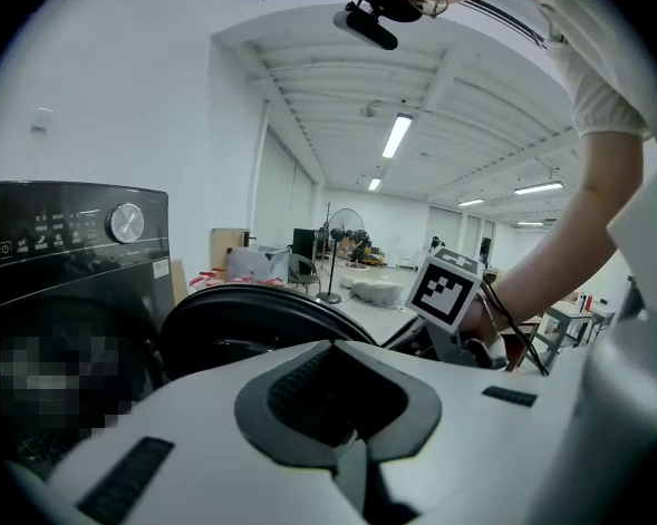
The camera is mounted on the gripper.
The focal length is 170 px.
viewer distance to the spot at pixel <390, 210> (feet): 18
the spot at pixel <192, 154> / the spot at pixel <378, 222> distance (feet): 17
the spot at pixel <192, 154> camera distance (feet): 3
the spot at pixel <335, 159> range from camera (feet): 13
distance from the spot at pixel <437, 284> to the spot at pixel <221, 134> (feet): 6
